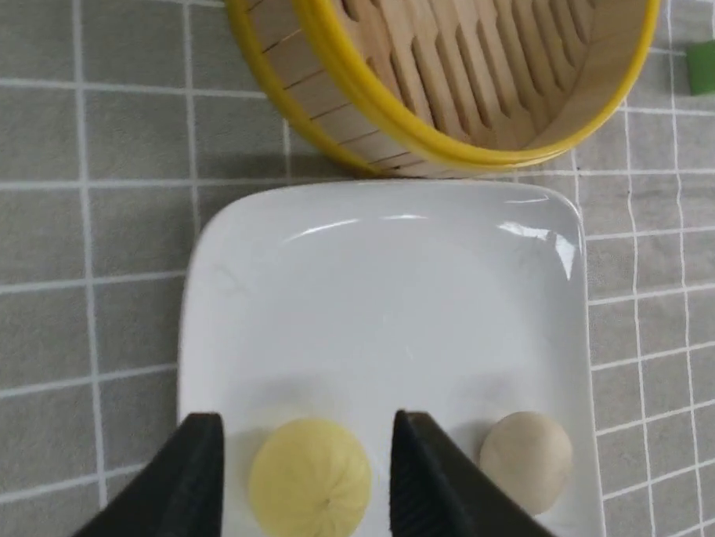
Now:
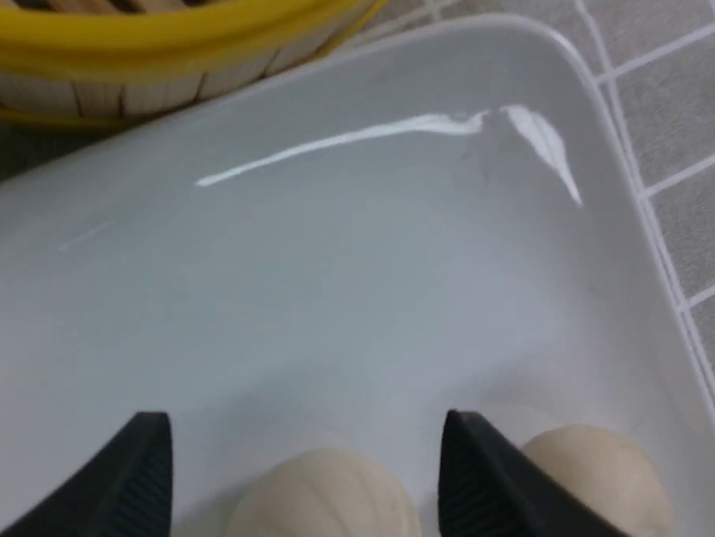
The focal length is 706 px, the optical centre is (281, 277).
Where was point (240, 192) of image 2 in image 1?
[416, 226]
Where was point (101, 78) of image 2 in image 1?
[428, 155]
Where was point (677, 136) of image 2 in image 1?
[603, 281]
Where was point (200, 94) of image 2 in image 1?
[426, 175]
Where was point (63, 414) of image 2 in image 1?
[305, 304]
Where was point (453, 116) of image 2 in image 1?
[518, 228]
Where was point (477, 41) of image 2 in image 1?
[544, 197]
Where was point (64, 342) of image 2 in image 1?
[318, 269]
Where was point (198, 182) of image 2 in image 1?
[403, 214]
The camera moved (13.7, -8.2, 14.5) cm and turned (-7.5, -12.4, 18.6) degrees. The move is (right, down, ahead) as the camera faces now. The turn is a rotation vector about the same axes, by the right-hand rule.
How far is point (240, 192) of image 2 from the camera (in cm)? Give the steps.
Same point in image 1: (416, 226)
Lens distortion: small
Without the rotation = (416, 226) rotated by (7.5, 12.4, -18.6) degrees = (545, 56)
Disparity in x = 545 - 240 = 305 px
Pixels from centre = 545 - 281 = 264 px
Depth = (focal length * move right - pixels from centre * move ahead) / disparity = (706 * 13.7 - 264 * 14.5) / 305 = (9672.2 - 3828) / 305 = 5844.2 / 305 = 19.2 cm
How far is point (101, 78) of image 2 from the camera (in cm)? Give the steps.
Same point in image 1: (428, 155)
Lens distortion: small
Without the rotation = (428, 155) rotated by (7.5, 12.4, -18.6) degrees = (535, -25)
Disparity in x = 535 - 101 = 434 px
Pixels from centre = 535 - 281 = 254 px
Depth = (focal length * move right - pixels from centre * move ahead) / disparity = (706 * 13.7 - 254 * 14.5) / 434 = (9672.2 - 3683) / 434 = 5989.2 / 434 = 13.8 cm
